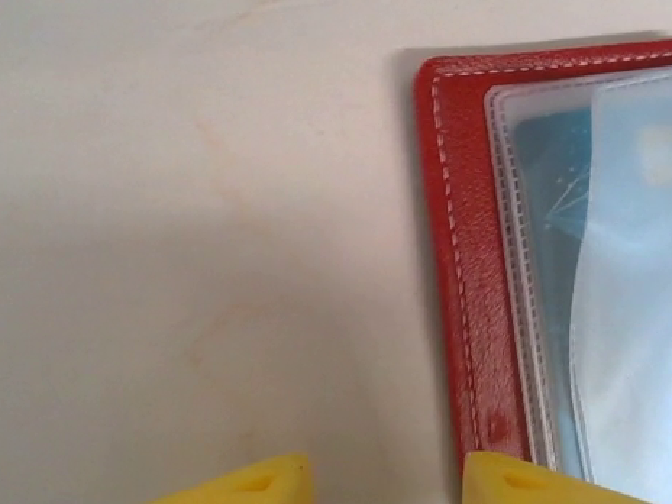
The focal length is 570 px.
Depth to point (139, 193), please. [centimetres]
10.0 cm

In this picture, how far from the camera is point (371, 310)? [centimetres]
10.6 cm

Quick one: depth of the teal-blue credit card at (552, 177)? [centimetres]
10.7 cm

i need the depth for point (358, 323)
[centimetres]
10.5 cm

Find the distance between point (155, 458) and point (584, 107). [centimetres]
10.4 cm

Find the depth of point (661, 245). [centimetres]
11.1 cm

